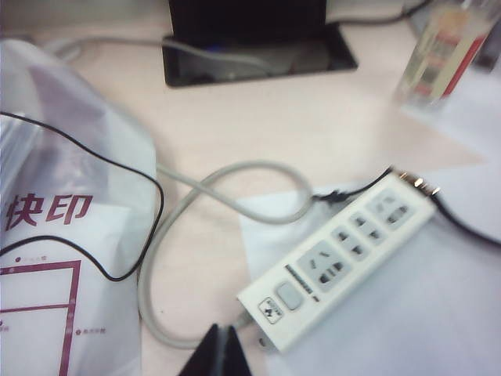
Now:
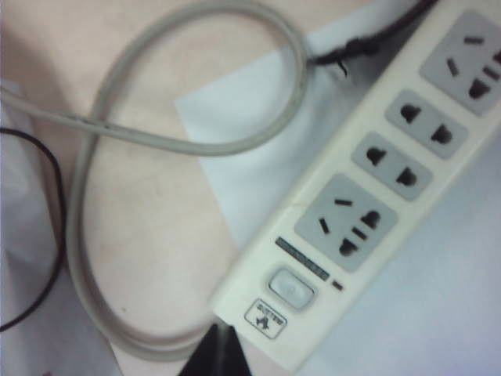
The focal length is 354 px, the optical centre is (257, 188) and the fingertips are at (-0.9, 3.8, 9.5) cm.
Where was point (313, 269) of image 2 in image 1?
[304, 286]
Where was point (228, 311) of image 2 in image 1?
[249, 300]
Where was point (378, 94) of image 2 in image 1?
[345, 210]
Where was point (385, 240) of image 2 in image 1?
[345, 277]
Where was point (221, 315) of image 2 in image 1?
[243, 301]
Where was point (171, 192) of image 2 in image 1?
[219, 244]
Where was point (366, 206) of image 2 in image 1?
[336, 259]
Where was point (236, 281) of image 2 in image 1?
[257, 284]
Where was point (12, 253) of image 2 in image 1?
[120, 245]
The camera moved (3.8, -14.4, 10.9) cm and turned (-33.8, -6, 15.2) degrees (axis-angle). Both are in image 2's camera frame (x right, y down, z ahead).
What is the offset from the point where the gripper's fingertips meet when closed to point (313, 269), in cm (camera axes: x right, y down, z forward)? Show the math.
In image 1: (304, 286)
Lens distortion: small
Corrected for the turn = (304, 286) rotated by (33.8, 6, -15.2) degrees = (341, 50)
Shift in y = 50 - 269 = -219 px
Pixels from centre = 50 - 188 = -138 px
Depth = (focal length × move down - pixels from centre × move ahead) / shift = (354 × (-14.4) - (-138) × 10.9) / (-219) = (-5097.6 - (-1504.2)) / (-219) = -3593.4 / (-219) = 16.4 cm
Right of the camera = (x - centre x) × depth / focal length = (313 - 257) × 16.4 / 354 = 2.6 cm
Down from the camera = (y - centre y) × depth / focal length = (269 - 188) × 16.4 / 354 = 3.8 cm
Offset = (right, down, depth) - fingertips = (2.6, 3.8, 16.4) - (-0.9, 3.8, 9.5) = (3.5, 0.0, 6.9) cm
Would closing now pinch that exact spot? no
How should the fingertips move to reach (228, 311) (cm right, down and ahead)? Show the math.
In image 1: (249, 300)
Lens distortion: small
Corrected for the turn = (249, 300) rotated by (33.8, 6, -15.2) degrees = (288, 80)
Shift in y = 80 - 311 = -231 px
Pixels from centre = 80 - 188 = -108 px
Depth = (focal length × move down - pixels from centre × move ahead) / shift = (354 × (-14.4) - (-108) × 10.9) / (-231) = (-5097.6 - (-1177.2)) / (-231) = -3920.4 / (-231) = 17.0 cm
Right of the camera = (x - centre x) × depth / focal length = (228 - 257) × 17.0 / 354 = -1.4 cm
Down from the camera = (y - centre y) × depth / focal length = (311 - 188) × 17.0 / 354 = 5.9 cm
Offset = (right, down, depth) - fingertips = (-1.4, 5.9, 17.0) - (-0.9, 3.8, 9.5) = (-0.5, 2.1, 7.5) cm
Would closing now pinch that exact spot? no
